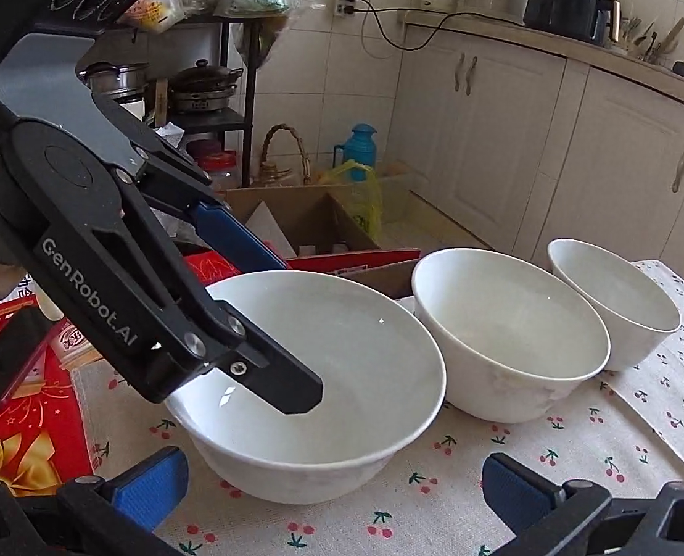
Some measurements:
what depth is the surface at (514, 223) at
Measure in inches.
About 54.8 inches.
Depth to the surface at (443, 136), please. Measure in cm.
About 161.7 centimeters.
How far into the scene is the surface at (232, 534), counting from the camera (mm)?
About 154 millimeters.
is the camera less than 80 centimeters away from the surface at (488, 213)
No.
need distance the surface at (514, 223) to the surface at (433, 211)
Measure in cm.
About 39.0 centimeters.
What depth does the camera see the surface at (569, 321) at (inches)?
About 9.5 inches.
